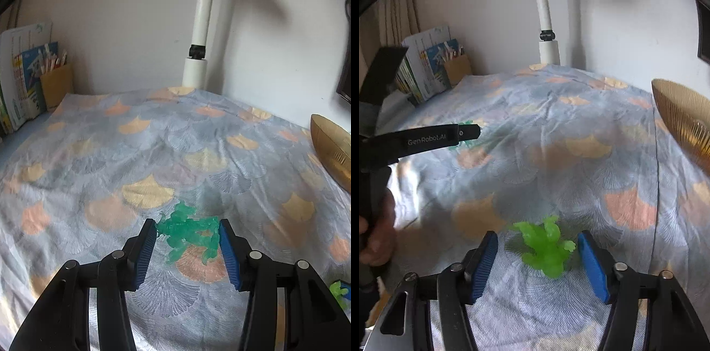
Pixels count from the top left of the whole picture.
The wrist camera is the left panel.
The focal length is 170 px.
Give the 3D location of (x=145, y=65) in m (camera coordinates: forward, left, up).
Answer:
(0.350, 0.081, 0.280)

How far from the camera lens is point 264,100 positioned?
0.362 m

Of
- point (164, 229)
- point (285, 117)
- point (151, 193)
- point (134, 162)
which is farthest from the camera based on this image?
point (285, 117)

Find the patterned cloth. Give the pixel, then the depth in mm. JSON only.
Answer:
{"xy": [160, 151], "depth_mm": 224}

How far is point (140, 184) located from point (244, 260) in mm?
140

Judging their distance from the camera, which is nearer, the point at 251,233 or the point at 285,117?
the point at 251,233

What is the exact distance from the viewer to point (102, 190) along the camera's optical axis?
0.568 ft

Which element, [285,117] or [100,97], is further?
[285,117]

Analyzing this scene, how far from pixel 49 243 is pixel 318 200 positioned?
0.346 meters

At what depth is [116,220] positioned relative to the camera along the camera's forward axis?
149 mm

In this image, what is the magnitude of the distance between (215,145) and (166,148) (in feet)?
0.255

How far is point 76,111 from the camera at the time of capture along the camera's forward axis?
321 mm

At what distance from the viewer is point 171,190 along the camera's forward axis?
0.593ft

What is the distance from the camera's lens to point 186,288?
10.9cm

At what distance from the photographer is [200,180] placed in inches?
7.60

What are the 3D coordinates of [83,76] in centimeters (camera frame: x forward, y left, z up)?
(37.2, 27.8, 29.3)

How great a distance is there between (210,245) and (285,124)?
37.5 cm

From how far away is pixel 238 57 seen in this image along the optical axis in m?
0.303
